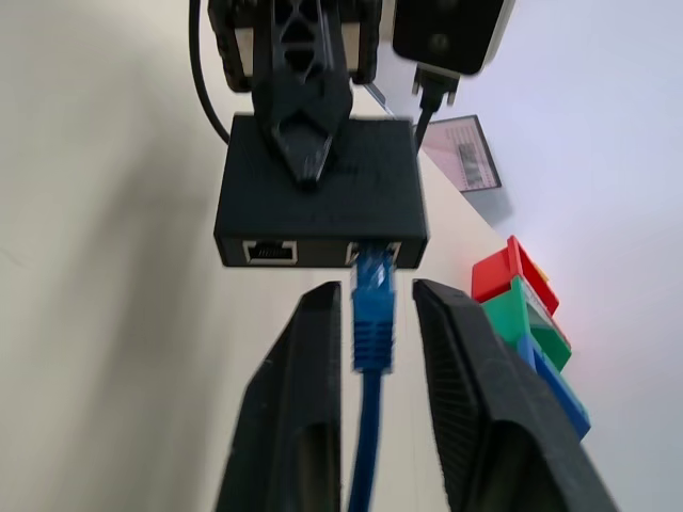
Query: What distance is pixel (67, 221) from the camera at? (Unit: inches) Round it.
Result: The camera is 8 in from pixel (67, 221).
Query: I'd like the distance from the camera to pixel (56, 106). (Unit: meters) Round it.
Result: Roughly 0.22 m.
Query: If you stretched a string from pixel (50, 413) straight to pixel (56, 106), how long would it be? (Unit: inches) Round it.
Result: Estimated: 6 in.
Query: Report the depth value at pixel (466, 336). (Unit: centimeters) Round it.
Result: 7 cm, roughly.
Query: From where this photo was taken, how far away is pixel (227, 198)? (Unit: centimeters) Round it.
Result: Pixel (227, 198) sits about 11 cm away.
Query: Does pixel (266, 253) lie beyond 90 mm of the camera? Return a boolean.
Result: True
